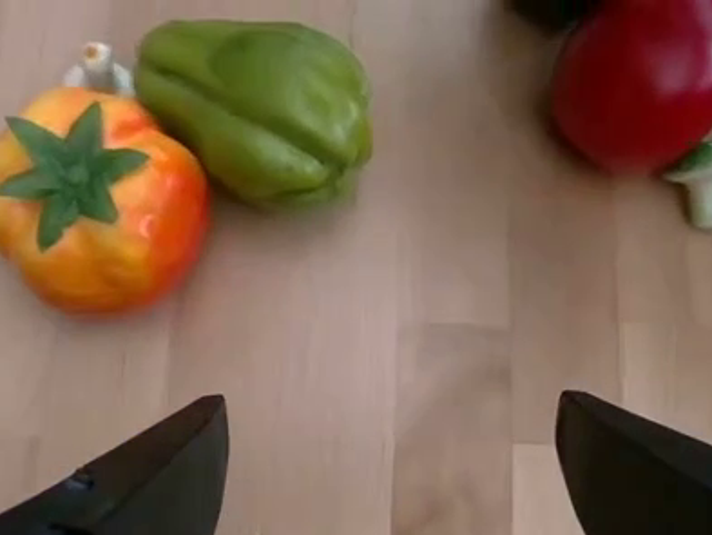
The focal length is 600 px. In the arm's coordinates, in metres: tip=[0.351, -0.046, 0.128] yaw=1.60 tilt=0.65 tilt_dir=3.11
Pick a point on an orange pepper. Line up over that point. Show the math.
Orange pepper: pixel (95, 200)
Where the gripper would land: (340, 471)
Gap right in the image ≈ -0.083 m
Gap up in the image ≈ 0.080 m
Image right, in the arm's axes = (cos(yaw), sin(yaw)) = (cos(1.60), sin(1.60)) = (-0.029, 1.000)
Image up, in the arm's axes = (-sin(yaw), cos(yaw)) = (-1.000, -0.029)
Move = gap right × image right + gap up × image up = -0.083 × (-0.029, 1.000) + 0.080 × (-1.000, -0.029) = (-0.078, -0.085) m
Goal = tip + move = (0.351, -0.046) + (-0.078, -0.085) = (0.273, -0.131) m
Distance to move = √((-0.078)² + (-0.085)²) = 0.115 m
Lined up before moving (within 0.02 m)? 0.115 ≥ 0.02, so no
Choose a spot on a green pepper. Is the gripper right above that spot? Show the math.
Green pepper: pixel (267, 106)
Where the gripper would land: (340, 471)
Gap right in the image ≈ -0.029 m
Gap up in the image ≈ 0.121 m
Image right, in the arm's axes = (cos(yaw), sin(yaw)) = (cos(1.60), sin(1.60)) = (-0.029, 1.000)
Image up, in the arm's axes = (-sin(yaw), cos(yaw)) = (-1.000, -0.029)
Move = gap right × image right + gap up × image up = -0.029 × (-0.029, 1.000) + 0.121 × (-1.000, -0.029) = (-0.120, -0.033) m
Goal = tip + move = (0.351, -0.046) + (-0.120, -0.033) = (0.231, -0.079) m
Distance to move = √((-0.120)² + (-0.033)²) = 0.124 m
Lined up (within 0.02 m)? 0.124 ≥ 0.02, so no
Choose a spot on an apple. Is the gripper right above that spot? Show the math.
Apple: pixel (647, 77)
Where the gripper would land: (340, 471)
Gap right in the image ≈ 0.111 m
Gap up in the image ≈ 0.140 m
Image right, in the arm's axes = (cos(yaw), sin(yaw)) = (cos(1.60), sin(1.60)) = (-0.029, 1.000)
Image up, in the arm's axes = (-sin(yaw), cos(yaw)) = (-1.000, -0.029)
Move = gap right × image right + gap up × image up = 0.111 × (-0.029, 1.000) + 0.140 × (-1.000, -0.029) = (-0.143, 0.107) m
Goal = tip + move = (0.351, -0.046) + (-0.143, 0.107) = (0.208, 0.061) m
Distance to move = √((-0.143)² + 0.107²) = 0.179 m
Lined up (within 0.02 m)? 0.179 ≥ 0.02, so no
